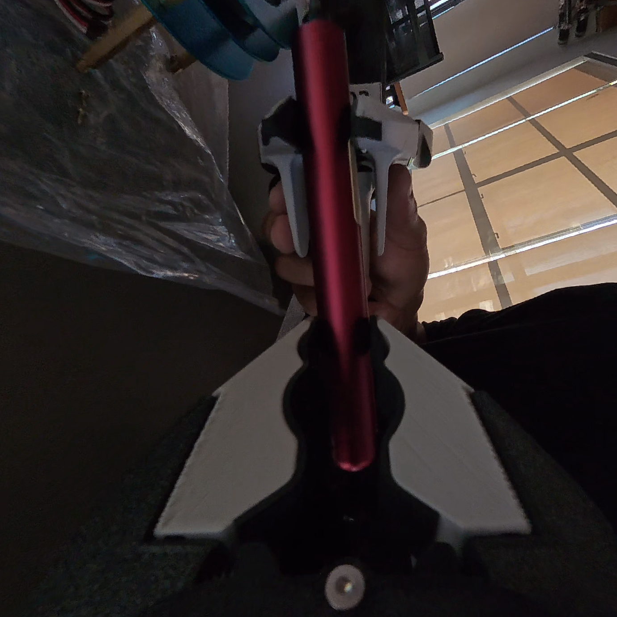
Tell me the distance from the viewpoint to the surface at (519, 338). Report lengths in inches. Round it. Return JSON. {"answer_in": 12}
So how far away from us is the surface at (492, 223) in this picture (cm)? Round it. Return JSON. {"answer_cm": 271}
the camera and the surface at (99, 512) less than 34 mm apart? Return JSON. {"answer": false}
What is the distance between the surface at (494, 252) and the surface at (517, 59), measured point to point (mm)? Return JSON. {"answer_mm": 4139}
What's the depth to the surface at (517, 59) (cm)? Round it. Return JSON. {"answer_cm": 496}
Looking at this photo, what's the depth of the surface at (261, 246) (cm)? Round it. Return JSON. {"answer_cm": 26}
